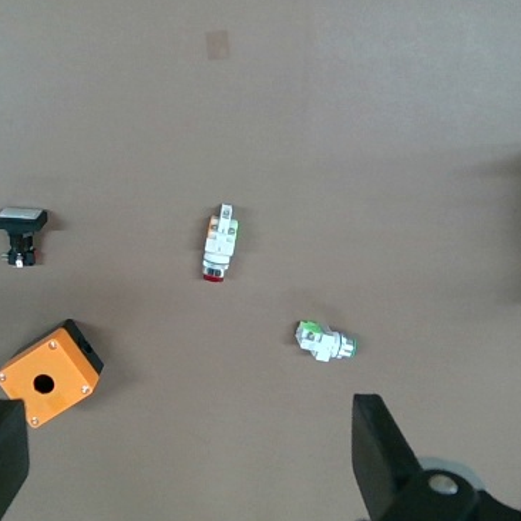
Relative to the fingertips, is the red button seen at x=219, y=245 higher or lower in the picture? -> higher
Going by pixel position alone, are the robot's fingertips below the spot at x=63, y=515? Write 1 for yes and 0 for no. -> 0
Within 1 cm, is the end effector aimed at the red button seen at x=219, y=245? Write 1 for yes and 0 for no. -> 0
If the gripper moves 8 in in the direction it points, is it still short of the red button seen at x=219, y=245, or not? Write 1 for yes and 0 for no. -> 1
